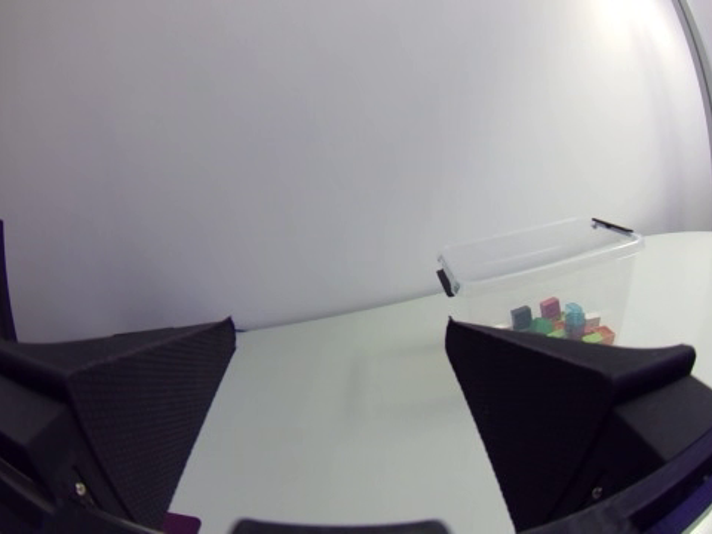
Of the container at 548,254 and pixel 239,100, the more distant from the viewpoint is pixel 239,100.
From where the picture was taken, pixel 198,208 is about 29.5 in away.
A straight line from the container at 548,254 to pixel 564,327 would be 6.7 in long.
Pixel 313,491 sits 12.7 in from the camera.
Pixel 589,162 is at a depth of 28.8 in.
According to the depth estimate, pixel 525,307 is 14.5 in from the camera.
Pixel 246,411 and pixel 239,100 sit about 26.0 in from each other.
